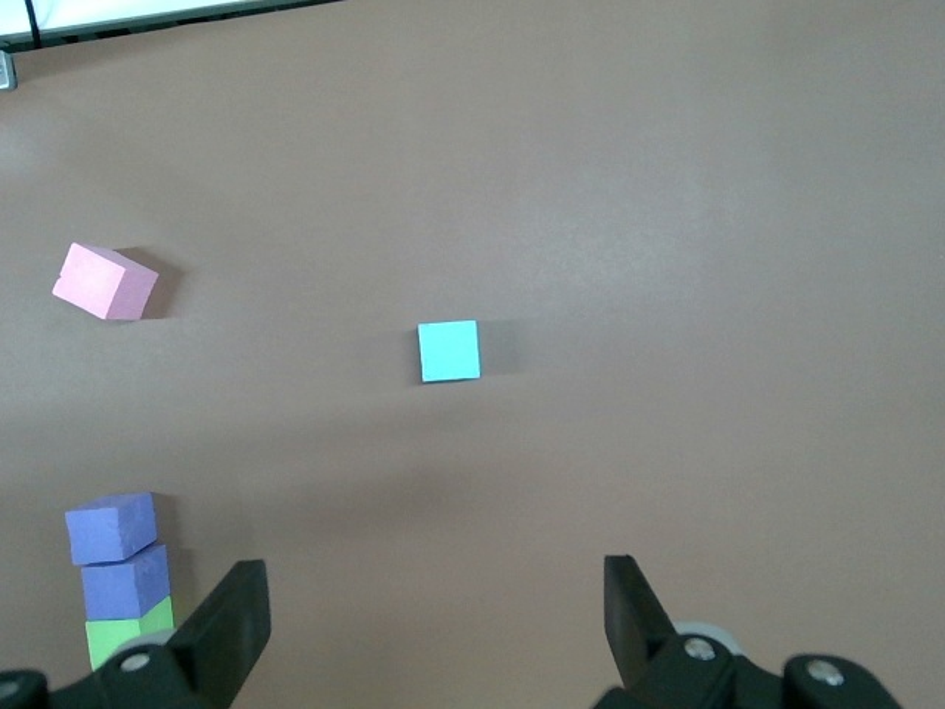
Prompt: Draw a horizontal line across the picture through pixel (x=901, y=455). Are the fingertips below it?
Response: yes

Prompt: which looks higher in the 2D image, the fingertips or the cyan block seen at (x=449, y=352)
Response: the cyan block seen at (x=449, y=352)

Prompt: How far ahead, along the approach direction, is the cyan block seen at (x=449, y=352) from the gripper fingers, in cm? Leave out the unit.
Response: 42.1

